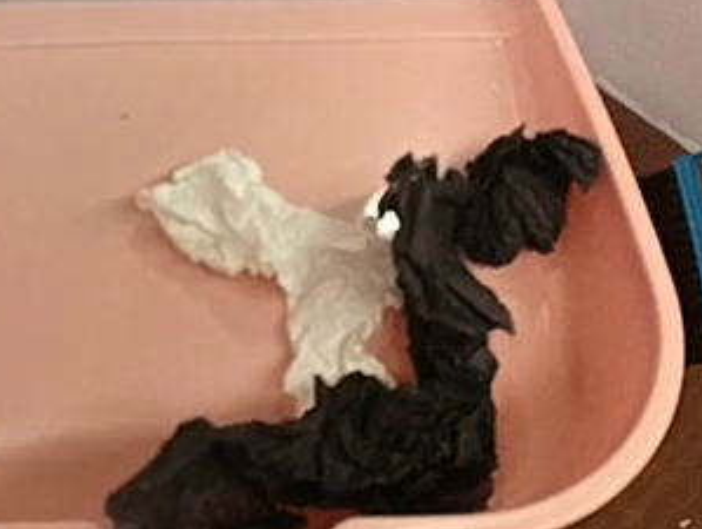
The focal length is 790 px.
Which of the surface at 245,29 and the surface at 172,240 is at the greater distance from the camera?
=> the surface at 245,29
From the camera, how far is the surface at 38,335?
=> Its depth is about 129 mm.
The surface at 118,313 — depth?
=> 133 mm from the camera.
So how far away from us is the surface at 160,125 in this picture?
=> It's roughly 152 mm from the lens.
Please tell me the depth of the surface at 55,384 as seen from the camera.
=> Somewhere near 126 mm.
Please report the distance between the lens and the surface at 29,99.
=> I'd estimate 150 mm.
What's the as-the-crow-flies distance from the surface at 118,313 to the surface at 55,384?
=> 17 mm or so.
